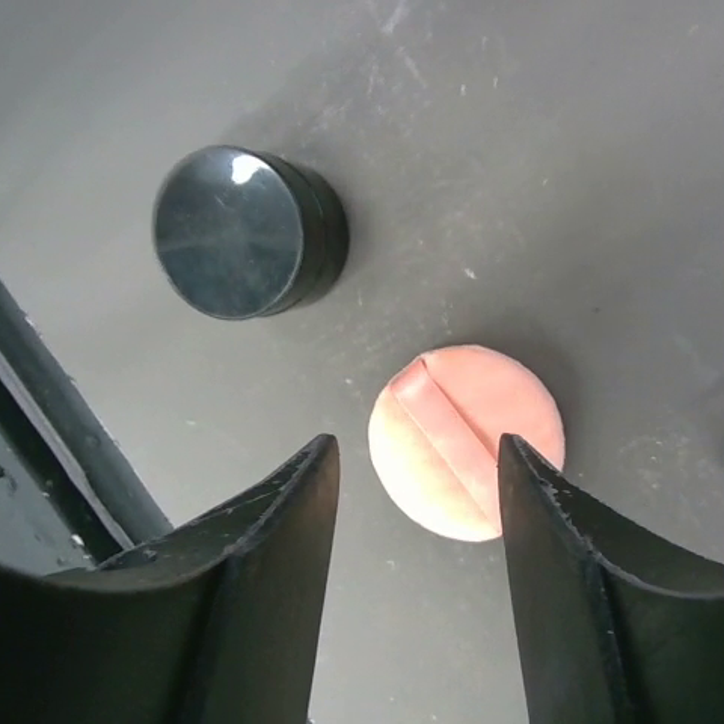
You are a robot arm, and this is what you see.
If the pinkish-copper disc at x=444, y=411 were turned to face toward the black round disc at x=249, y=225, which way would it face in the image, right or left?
left
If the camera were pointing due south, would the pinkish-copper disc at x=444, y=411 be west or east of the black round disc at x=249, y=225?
west
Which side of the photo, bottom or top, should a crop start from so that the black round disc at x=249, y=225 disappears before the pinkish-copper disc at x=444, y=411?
top
